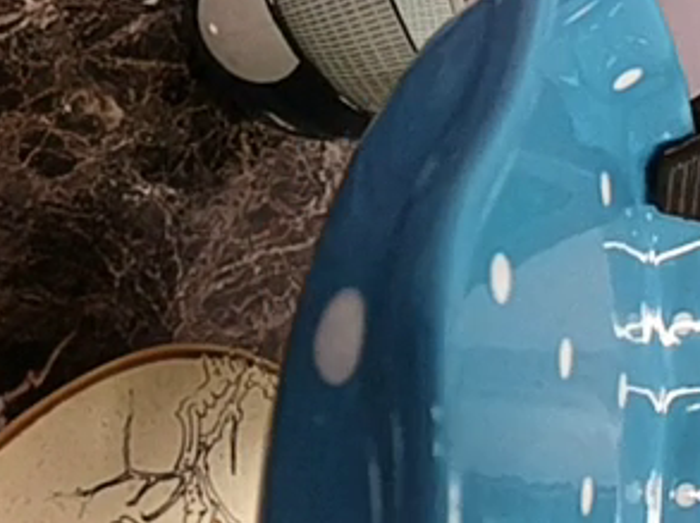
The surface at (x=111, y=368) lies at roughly 22 cm from the camera.
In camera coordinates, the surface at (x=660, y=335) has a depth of 20 cm.
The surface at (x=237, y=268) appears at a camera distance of 29 cm.
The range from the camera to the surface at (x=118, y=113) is 26 cm.
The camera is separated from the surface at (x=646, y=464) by 20 cm.
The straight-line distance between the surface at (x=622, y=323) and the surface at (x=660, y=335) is 2 cm.
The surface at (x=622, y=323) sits 18 cm from the camera.
